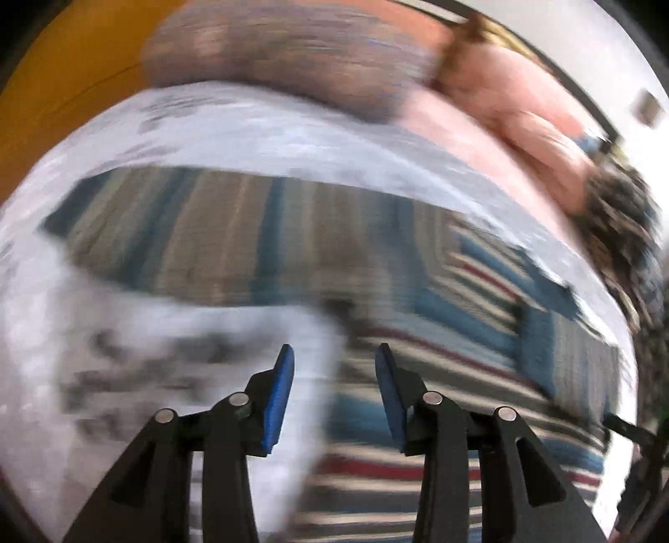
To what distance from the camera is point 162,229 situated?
181 millimetres

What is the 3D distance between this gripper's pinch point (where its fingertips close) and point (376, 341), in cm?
5.5

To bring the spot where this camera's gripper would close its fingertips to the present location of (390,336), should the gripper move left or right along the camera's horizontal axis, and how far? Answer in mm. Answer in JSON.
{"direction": "right", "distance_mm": 41}

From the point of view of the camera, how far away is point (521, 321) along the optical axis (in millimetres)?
233

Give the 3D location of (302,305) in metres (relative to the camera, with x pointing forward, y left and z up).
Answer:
(0.193, 0.024, -0.015)

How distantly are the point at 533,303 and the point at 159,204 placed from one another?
0.434 m

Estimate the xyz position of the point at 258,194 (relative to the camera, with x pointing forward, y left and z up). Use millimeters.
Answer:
(229, 73, 87)

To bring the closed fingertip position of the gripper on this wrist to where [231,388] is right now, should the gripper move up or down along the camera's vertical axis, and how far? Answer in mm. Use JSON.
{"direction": "down", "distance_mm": 34}

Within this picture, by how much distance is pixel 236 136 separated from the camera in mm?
270

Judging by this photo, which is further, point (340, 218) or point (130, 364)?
point (340, 218)

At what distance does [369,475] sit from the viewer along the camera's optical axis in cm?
13.1

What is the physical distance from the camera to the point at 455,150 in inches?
16.86

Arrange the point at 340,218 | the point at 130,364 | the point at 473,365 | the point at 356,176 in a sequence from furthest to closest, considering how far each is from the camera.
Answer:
1. the point at 356,176
2. the point at 340,218
3. the point at 473,365
4. the point at 130,364

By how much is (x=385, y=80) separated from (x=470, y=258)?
27.9 cm

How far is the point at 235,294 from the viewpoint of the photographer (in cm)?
18.1

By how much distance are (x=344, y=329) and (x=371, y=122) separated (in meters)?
0.359

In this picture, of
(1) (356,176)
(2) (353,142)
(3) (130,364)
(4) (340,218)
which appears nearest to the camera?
(3) (130,364)

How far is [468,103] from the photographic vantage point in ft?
2.181

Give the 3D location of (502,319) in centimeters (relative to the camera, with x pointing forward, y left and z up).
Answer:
(22.6, -17.7, -3.6)

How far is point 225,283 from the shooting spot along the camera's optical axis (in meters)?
0.182

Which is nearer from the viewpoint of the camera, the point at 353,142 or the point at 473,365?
the point at 473,365

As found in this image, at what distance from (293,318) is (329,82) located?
1.165 feet

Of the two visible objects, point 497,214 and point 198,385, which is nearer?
point 198,385

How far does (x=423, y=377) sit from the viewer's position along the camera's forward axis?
175mm

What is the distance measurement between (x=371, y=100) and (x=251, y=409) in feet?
1.323

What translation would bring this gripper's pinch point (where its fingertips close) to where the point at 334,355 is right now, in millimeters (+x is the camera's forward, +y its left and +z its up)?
(49, -1, -16)

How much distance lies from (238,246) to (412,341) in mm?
155
